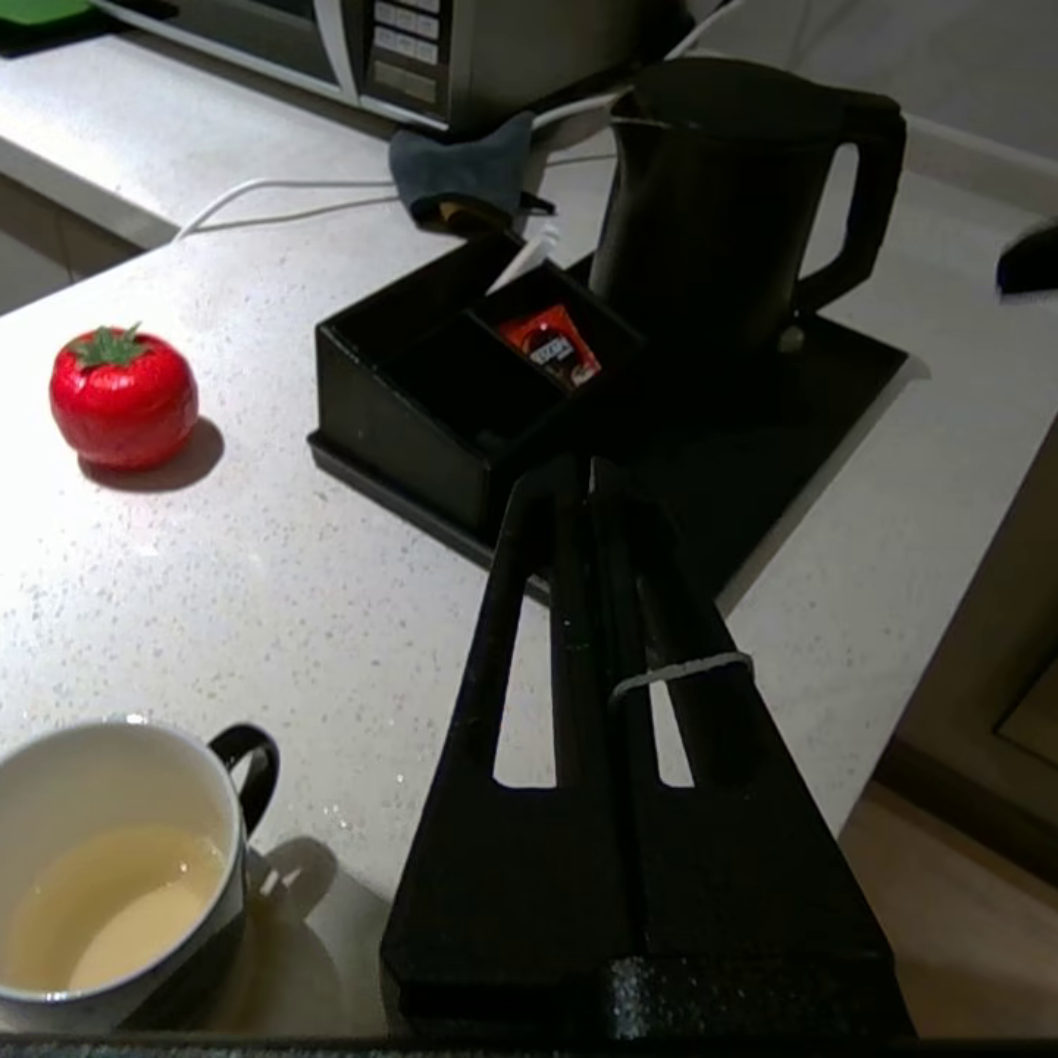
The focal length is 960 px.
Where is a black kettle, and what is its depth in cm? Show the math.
Position in the image: (731, 130)
Edge pixels: (729, 352), (765, 66)
Span in pixels = √((765 − 729)² + (352 − 66)²) = 288 px
Real span ≈ 16.1 cm
Distance from the camera = focal length × real span / span in pixels = 960 × 16.1 / 288 = 53.7 cm
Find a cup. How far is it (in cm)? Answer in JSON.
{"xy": [84, 864], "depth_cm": 33.7}
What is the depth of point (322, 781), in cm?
41.9
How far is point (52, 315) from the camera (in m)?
0.630
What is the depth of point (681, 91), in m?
0.520
